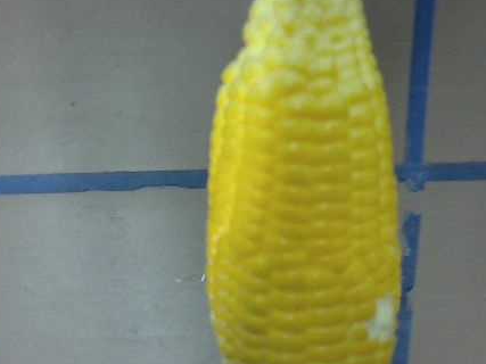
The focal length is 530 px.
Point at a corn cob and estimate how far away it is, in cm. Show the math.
Pixel: (303, 270)
Endpoints: (209, 174), (393, 174)
Span in the image = 393 − 209 = 184 px
Actual span ≈ 4.0 cm
Depth = focal length × actual span ÷ span in the image = 530 × 4.0 ÷ 184 = 11.5 cm
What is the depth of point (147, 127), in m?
0.282
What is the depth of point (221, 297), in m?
0.118
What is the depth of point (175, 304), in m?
0.307
